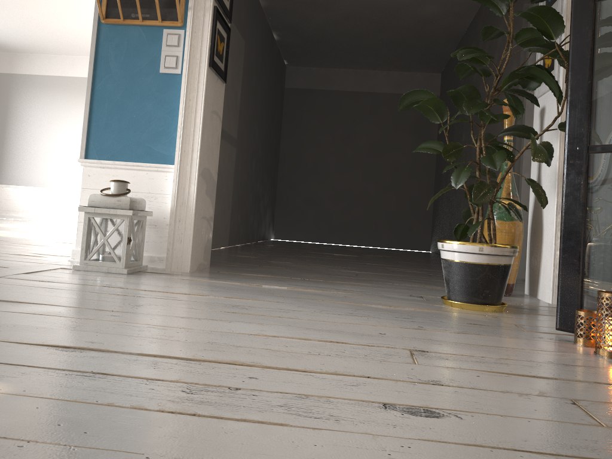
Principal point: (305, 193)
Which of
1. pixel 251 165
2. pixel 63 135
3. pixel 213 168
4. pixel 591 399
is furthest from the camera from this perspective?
pixel 63 135

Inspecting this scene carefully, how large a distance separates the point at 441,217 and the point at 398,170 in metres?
1.33

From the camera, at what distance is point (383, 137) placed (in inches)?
352

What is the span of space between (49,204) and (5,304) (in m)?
8.48

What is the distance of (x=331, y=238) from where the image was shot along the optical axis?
890cm

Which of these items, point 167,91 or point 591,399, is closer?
point 591,399

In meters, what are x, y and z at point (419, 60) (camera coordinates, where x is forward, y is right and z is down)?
(8.32, 1.79, -2.09)

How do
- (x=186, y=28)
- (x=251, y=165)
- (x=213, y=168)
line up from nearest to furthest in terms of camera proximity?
1. (x=186, y=28)
2. (x=213, y=168)
3. (x=251, y=165)

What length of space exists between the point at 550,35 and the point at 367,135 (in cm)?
673

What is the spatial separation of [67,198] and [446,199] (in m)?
6.46

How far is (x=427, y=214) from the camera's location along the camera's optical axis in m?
8.79

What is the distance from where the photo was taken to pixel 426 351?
1.45m

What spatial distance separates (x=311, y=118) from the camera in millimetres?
9057

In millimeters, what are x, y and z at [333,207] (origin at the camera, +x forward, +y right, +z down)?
(8930, 469, 232)

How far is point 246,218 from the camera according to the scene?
6.63 metres

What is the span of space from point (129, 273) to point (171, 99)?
1023mm

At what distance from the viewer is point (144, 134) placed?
10.0 feet

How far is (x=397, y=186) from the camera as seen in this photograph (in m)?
8.86

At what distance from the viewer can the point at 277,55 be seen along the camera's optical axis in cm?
809

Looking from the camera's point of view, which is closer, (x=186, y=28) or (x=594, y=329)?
(x=594, y=329)

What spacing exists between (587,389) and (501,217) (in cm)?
182

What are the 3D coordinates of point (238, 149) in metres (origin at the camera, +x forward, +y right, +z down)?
(5.90, -0.76, -0.49)

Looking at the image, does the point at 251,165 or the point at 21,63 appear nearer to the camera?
the point at 251,165
